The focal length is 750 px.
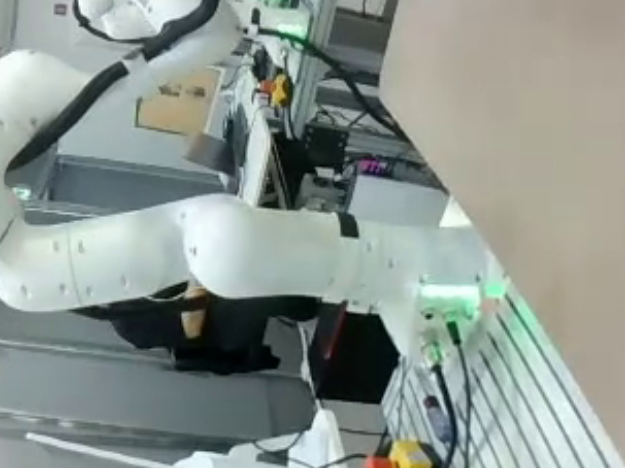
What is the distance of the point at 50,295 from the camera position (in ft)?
2.797

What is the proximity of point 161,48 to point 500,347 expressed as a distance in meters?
0.560

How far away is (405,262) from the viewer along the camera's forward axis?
0.938 meters

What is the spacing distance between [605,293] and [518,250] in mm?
133

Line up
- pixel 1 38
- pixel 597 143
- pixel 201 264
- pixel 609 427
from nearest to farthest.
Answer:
pixel 609 427 → pixel 597 143 → pixel 201 264 → pixel 1 38

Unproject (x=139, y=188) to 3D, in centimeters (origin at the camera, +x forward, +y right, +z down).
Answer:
(562.4, -133.4, -36.2)

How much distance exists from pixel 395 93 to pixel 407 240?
0.680ft

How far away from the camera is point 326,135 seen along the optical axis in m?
2.436

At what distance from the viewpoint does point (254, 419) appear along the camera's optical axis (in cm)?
409.7

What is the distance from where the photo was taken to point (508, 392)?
862 mm

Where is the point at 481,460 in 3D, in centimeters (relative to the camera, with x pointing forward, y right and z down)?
(88.7, 21.8, 28.0)

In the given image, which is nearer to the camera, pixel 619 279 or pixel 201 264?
pixel 619 279

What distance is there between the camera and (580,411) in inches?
28.29

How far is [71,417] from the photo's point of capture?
3.641m

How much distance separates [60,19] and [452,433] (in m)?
5.793

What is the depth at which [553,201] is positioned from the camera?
58.0 cm

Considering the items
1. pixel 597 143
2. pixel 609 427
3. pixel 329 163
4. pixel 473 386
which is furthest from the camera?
pixel 329 163

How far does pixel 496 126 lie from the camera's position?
0.695 meters

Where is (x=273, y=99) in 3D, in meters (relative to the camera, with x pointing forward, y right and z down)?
(2.496, -0.128, -0.458)

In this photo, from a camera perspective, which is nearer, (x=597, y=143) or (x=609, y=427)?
(x=609, y=427)

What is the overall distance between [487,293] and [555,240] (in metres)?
0.365

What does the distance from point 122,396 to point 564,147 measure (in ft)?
12.073
